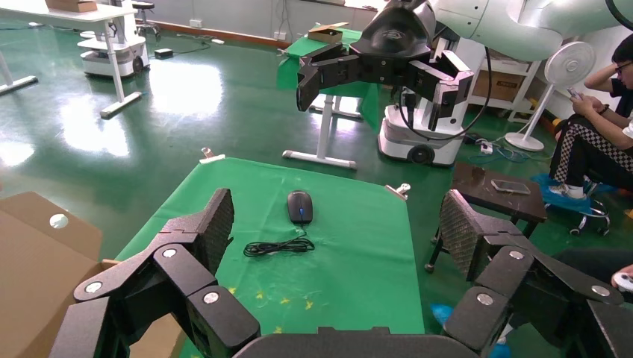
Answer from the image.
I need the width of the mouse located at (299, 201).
Roughly 5.5 cm.
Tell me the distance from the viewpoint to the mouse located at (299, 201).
The camera is 76.0 cm from the mouse located at (299, 201).
